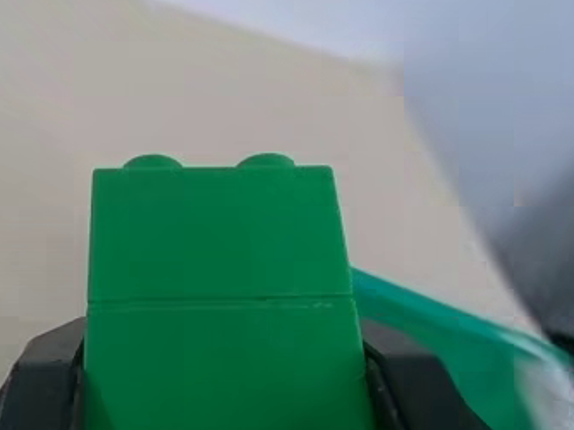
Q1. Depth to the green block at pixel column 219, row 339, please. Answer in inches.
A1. 3.0 in

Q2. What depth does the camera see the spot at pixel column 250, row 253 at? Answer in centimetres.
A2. 8.3 cm

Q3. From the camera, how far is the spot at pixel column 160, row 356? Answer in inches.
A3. 2.9 in

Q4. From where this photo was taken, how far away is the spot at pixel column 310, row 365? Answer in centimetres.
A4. 7.6 cm

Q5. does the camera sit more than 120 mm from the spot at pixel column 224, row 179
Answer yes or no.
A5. no

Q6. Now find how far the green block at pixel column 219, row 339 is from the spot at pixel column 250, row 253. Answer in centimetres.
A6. 1.2 cm

